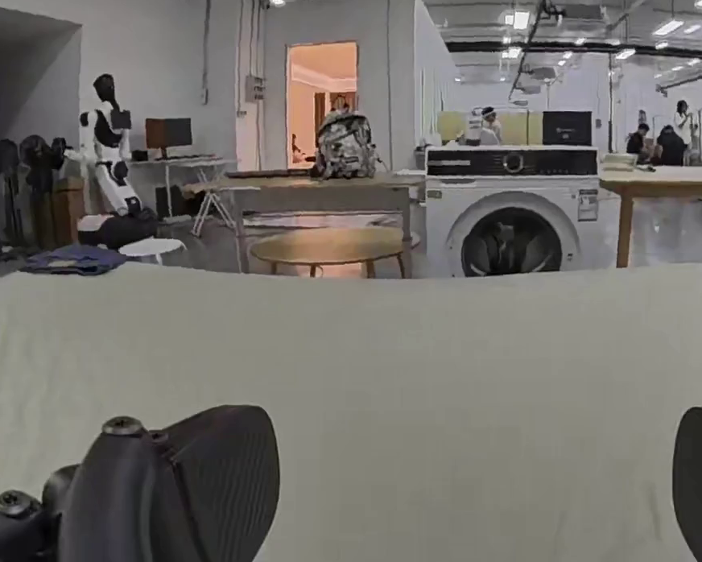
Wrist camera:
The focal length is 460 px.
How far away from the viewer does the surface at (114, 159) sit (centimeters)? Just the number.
362.1
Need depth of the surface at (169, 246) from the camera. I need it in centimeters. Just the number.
206.0
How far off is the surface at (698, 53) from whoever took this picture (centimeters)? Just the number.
554.5
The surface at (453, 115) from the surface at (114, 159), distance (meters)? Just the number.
5.645
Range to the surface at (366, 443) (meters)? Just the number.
0.474
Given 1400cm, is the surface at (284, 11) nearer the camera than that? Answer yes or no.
yes
